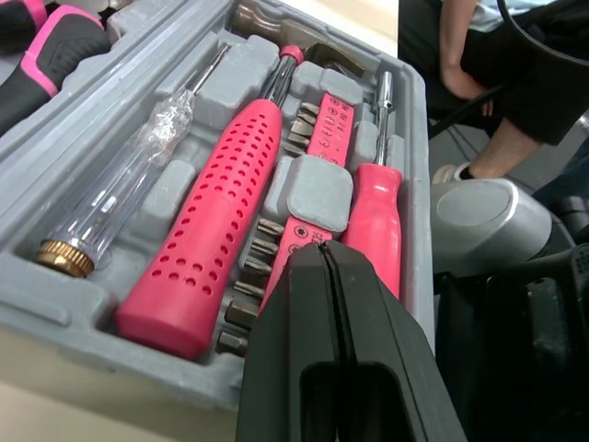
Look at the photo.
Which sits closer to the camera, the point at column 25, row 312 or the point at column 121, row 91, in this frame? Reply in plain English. In the depth comparison of the point at column 25, row 312 and the point at column 121, row 91, the closer one is the point at column 25, row 312.
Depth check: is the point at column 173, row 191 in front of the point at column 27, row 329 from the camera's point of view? No
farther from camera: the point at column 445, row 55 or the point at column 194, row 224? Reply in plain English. Seen from the camera, of the point at column 445, row 55 and the point at column 194, row 224 the further one is the point at column 445, row 55.
